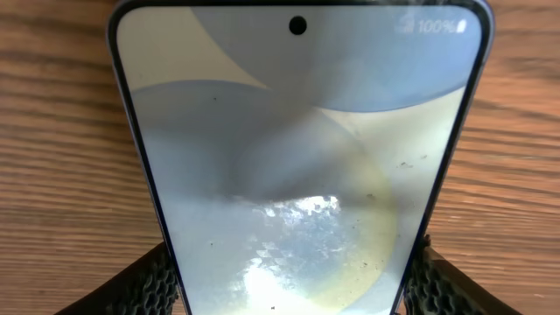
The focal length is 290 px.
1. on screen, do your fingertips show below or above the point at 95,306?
above
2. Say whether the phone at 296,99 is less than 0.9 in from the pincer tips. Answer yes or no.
no
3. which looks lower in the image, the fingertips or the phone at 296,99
the fingertips
